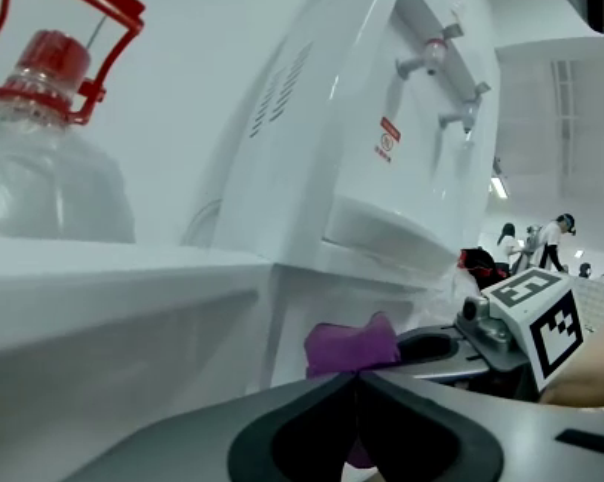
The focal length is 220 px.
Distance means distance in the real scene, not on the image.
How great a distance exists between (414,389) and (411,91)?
303 millimetres

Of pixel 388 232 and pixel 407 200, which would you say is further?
pixel 407 200

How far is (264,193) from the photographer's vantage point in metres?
0.199

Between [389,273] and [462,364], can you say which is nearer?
[462,364]

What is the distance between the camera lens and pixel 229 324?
0.133 metres

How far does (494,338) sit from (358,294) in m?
0.147

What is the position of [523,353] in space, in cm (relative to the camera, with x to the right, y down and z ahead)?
(15.2, 7.8, 9.7)

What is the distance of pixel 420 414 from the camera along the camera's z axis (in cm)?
5.3

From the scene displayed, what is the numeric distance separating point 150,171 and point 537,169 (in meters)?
5.581

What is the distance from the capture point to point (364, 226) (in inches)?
6.33

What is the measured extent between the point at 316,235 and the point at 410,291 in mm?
220

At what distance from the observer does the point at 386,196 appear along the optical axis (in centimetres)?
22.0

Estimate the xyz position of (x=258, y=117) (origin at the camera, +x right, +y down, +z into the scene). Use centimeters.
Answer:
(-6.8, -18.2, 32.0)

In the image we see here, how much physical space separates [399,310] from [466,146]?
289mm

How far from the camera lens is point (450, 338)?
16.2cm

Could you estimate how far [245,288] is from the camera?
0.127m

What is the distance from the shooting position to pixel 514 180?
11.848ft

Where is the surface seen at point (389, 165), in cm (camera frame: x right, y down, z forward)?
(8.9, -8.2, 21.9)

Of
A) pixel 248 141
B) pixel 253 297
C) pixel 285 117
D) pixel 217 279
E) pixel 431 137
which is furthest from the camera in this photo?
pixel 248 141

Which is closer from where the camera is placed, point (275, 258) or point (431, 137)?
point (275, 258)

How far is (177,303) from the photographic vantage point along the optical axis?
0.082m

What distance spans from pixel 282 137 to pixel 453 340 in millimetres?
246

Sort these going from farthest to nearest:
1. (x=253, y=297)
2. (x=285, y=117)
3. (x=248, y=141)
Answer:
(x=248, y=141) > (x=285, y=117) > (x=253, y=297)
